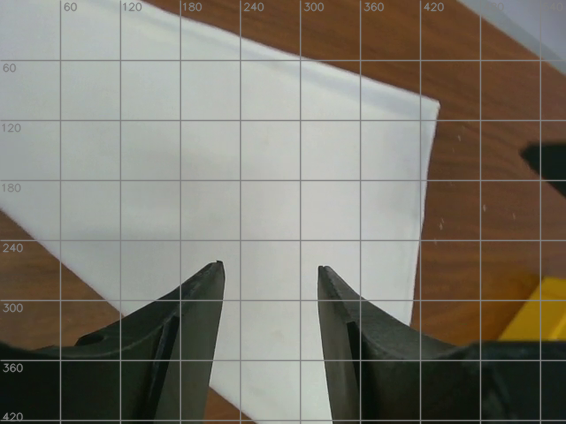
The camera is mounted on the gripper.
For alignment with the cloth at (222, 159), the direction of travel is left.
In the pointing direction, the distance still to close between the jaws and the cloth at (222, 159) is one hundred nineteen millimetres.
